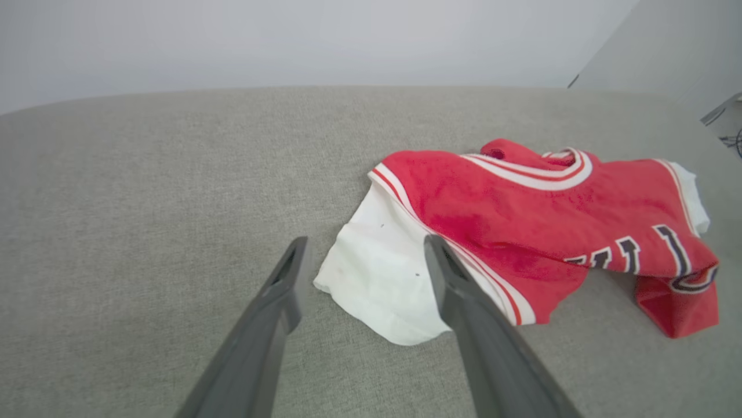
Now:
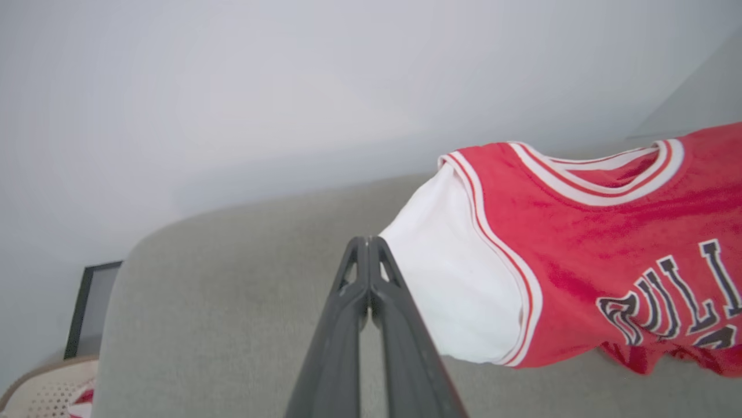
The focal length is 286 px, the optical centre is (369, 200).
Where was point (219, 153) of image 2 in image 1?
[86, 42]
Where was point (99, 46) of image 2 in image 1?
out of view
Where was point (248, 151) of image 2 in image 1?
[125, 41]
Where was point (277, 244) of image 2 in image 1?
[152, 128]
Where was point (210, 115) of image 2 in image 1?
out of view
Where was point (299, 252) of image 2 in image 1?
[181, 135]
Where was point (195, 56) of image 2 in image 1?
out of view
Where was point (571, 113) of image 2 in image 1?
[495, 30]
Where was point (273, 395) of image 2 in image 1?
[126, 288]
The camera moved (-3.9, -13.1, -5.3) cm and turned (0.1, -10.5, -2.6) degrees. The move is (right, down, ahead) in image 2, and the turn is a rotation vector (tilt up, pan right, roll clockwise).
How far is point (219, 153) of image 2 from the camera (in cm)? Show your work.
Same point in image 1: (86, 42)
Lens distortion: too large to triangulate
Depth ~ 42.7 cm
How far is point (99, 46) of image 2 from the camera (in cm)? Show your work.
Same point in image 1: out of view, so can't triangulate
Depth ~ 27.6 cm
